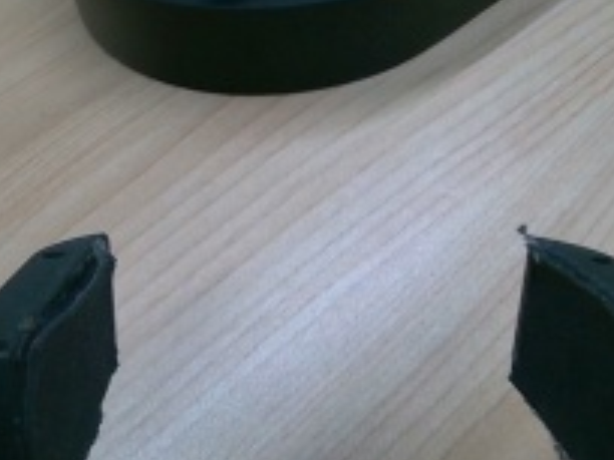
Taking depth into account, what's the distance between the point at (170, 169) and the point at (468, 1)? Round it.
Approximately 11 cm.

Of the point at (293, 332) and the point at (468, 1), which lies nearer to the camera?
The point at (293, 332).

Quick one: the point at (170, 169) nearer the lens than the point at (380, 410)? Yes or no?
No.

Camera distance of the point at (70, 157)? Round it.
Approximately 19 cm.

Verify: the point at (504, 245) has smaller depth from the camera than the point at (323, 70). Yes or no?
Yes.

